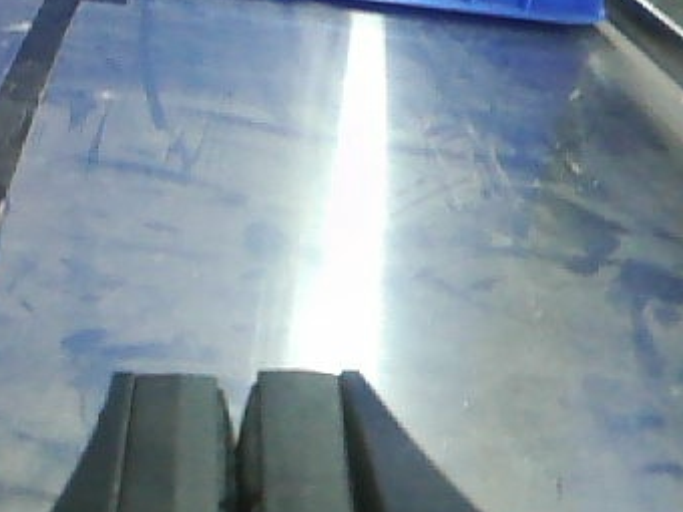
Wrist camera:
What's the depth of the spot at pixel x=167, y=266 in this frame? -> About 11.1 inches
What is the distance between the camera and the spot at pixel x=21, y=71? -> About 14.9 inches
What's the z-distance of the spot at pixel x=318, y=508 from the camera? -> About 3.6 inches
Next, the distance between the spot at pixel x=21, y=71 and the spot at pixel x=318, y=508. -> About 12.9 inches
